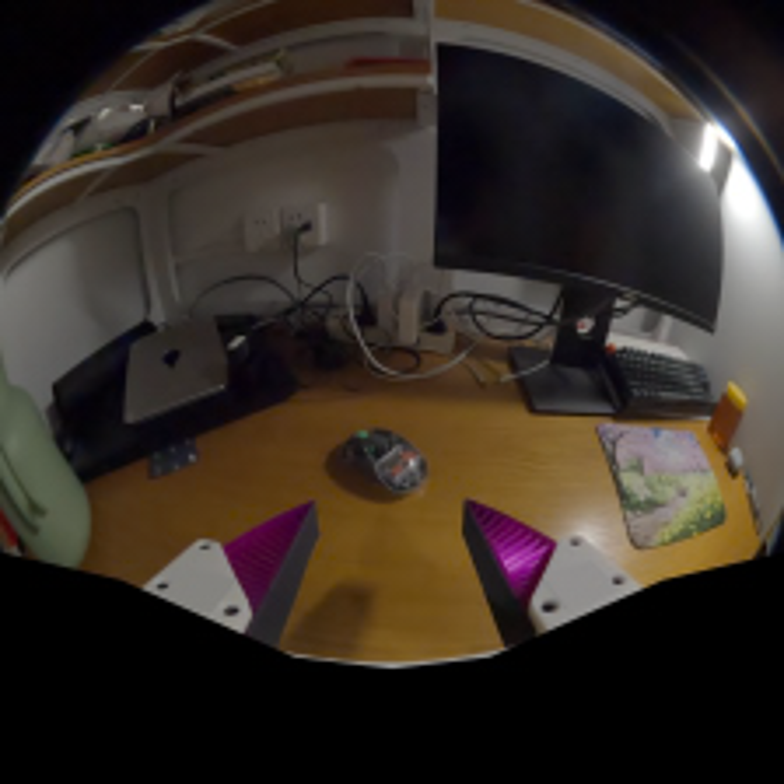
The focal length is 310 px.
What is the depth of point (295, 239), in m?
0.482
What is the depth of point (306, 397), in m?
0.426
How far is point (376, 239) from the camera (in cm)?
53.6
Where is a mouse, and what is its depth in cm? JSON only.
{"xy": [386, 460], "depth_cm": 29.5}
